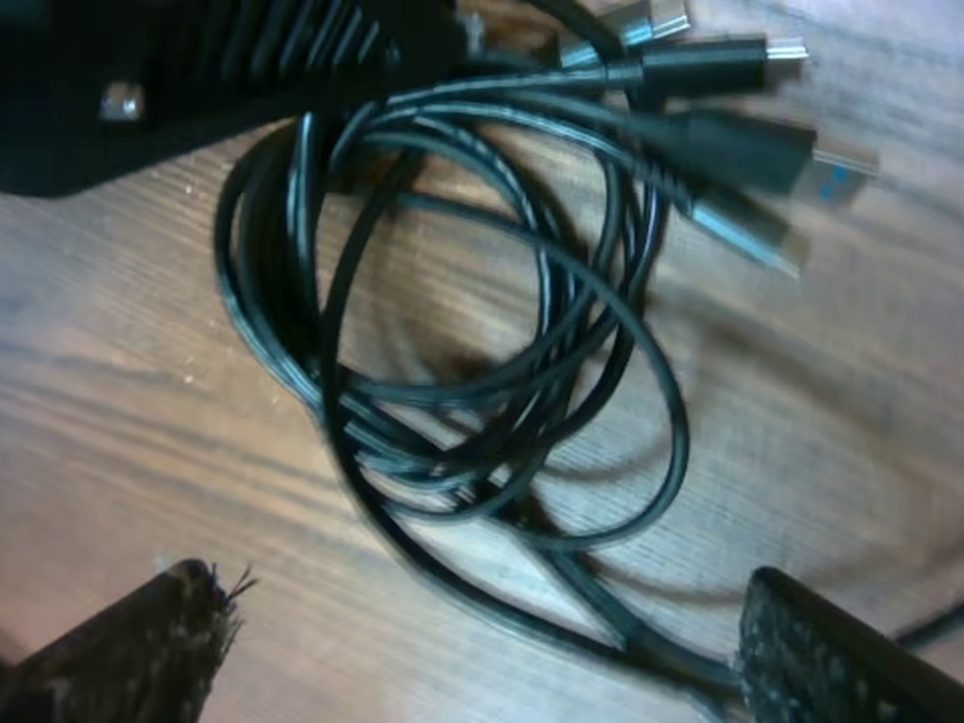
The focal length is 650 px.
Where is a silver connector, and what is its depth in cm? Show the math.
Pixel: (840, 171)
Opposite edges: (829, 204), (847, 143)
Size in the image = √((847 - 829)² + (204 - 143)²) = 64 px
Actual size ≈ 1.3 cm
Distance = focal length × actual size / size in the image = 650 × 1.3 / 64 = 13.2 cm
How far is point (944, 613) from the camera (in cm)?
15.3
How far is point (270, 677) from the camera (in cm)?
25.3
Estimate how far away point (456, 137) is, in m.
0.157
